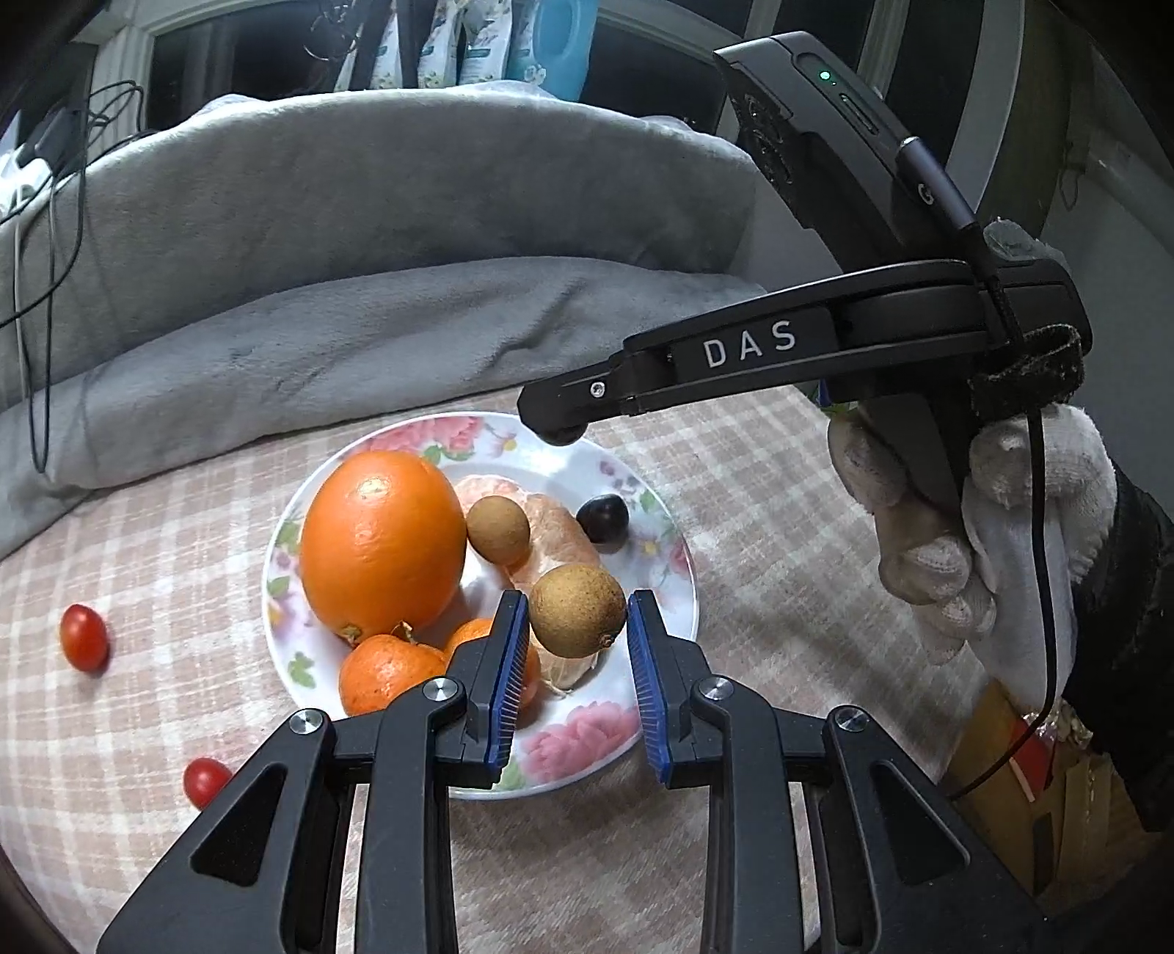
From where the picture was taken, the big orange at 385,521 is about 13.7cm away.
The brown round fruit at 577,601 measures 2.5cm across.
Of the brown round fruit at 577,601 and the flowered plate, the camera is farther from the flowered plate.
